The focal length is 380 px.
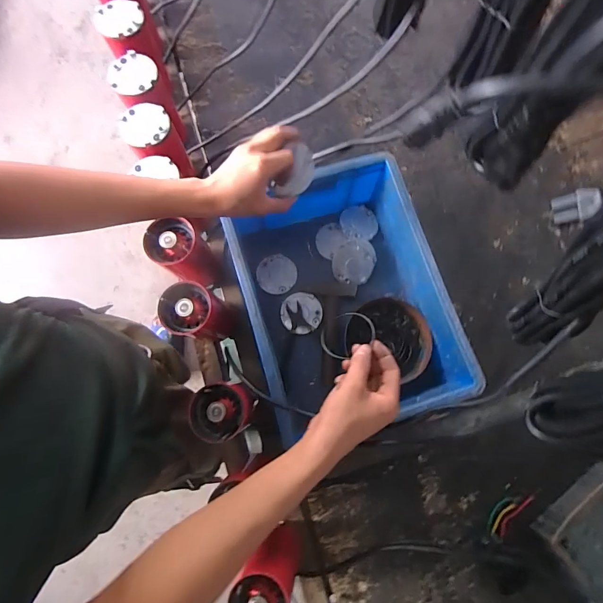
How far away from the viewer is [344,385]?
41.2 cm

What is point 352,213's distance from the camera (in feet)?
2.360

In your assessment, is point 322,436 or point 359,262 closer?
point 322,436

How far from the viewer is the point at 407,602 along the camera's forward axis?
0.613m

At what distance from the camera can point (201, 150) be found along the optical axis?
77.0 cm

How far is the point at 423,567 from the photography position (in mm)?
624

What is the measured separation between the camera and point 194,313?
553mm

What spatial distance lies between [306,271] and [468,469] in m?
0.451

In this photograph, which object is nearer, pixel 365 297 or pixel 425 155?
pixel 365 297

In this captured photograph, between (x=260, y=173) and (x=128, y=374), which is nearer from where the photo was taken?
(x=260, y=173)

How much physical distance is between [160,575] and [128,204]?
1.278 ft

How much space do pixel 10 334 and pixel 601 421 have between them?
51.3cm

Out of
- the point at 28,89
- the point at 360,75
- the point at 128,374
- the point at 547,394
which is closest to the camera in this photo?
the point at 547,394

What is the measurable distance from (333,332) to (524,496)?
0.423m

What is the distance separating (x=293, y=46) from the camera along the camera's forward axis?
833 mm

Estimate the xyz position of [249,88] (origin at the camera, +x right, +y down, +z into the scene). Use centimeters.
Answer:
(-11.1, -45.6, 79.9)

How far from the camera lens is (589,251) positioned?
0.260 m

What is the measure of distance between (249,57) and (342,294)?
58.3 cm

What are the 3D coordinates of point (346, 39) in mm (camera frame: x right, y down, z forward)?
(101, -592, 836)

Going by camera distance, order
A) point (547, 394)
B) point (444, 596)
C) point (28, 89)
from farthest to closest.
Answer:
point (28, 89)
point (444, 596)
point (547, 394)

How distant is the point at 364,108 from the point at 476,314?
0.486 meters

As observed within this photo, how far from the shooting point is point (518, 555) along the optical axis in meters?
0.611

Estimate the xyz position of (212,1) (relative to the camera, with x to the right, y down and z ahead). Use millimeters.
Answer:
(-208, -705, 871)
